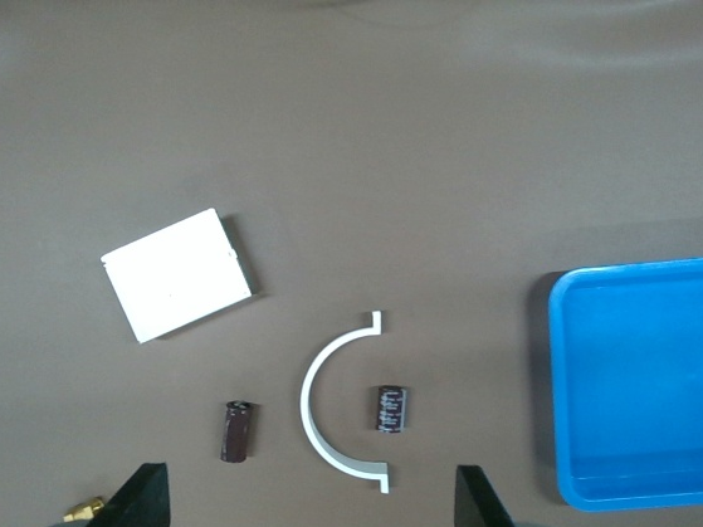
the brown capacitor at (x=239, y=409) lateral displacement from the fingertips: Left 0.102 m
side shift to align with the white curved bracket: Right 0.040 m
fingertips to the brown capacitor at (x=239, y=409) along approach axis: 0.359 m
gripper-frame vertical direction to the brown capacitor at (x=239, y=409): Down
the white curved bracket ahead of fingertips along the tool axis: 0.358 m
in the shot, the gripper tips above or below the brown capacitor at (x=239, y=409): Below
